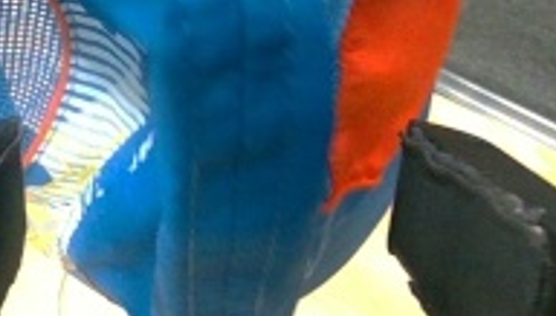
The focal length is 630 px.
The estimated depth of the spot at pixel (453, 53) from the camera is 1557 millimeters.
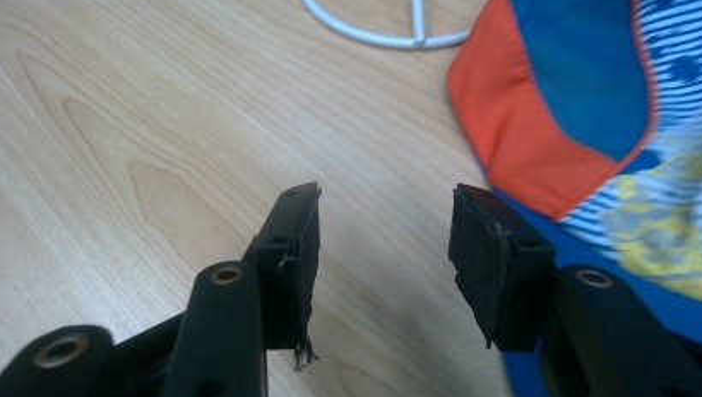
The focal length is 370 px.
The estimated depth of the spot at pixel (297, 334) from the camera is 77 millimeters.
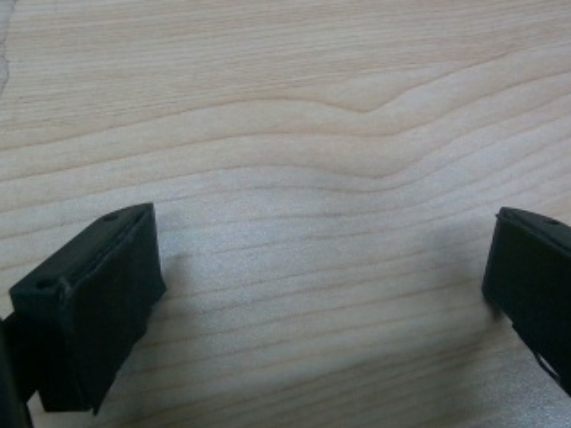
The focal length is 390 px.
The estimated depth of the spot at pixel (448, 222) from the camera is 129 millimeters.
